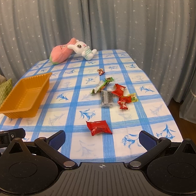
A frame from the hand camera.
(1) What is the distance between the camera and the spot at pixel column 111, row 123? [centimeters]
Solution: Maybe 34cm.
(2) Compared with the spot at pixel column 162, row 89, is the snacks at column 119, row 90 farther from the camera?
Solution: No.
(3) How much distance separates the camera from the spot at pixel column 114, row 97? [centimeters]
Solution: It's 43cm away.
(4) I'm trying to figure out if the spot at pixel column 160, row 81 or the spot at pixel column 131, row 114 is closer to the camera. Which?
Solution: The spot at pixel column 131, row 114, it seems.
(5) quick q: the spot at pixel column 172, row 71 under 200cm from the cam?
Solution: Yes.
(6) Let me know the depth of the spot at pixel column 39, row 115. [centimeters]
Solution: Close to 39cm.
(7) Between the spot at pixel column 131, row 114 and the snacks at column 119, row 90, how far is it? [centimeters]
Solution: I get 11cm.
